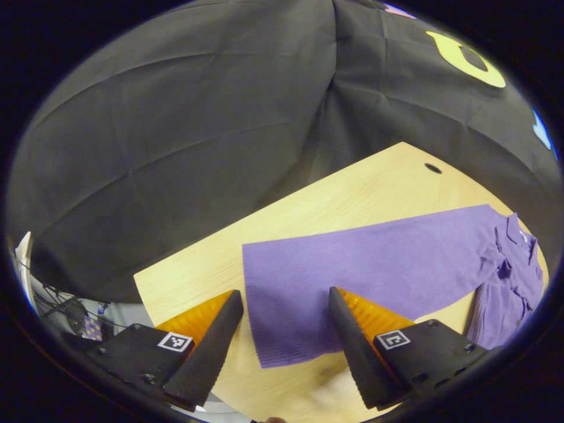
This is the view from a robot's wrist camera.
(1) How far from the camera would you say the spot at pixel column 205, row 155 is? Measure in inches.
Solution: approx. 22.9 inches
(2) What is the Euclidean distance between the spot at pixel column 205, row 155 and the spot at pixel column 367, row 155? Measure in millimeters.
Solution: approx. 685 millimeters
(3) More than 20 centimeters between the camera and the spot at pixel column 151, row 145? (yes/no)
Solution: yes
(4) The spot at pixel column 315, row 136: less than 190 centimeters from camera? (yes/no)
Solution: yes
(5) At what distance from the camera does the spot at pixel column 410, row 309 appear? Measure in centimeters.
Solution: approx. 12.4 centimeters
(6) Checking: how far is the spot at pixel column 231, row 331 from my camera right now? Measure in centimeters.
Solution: approx. 10.3 centimeters
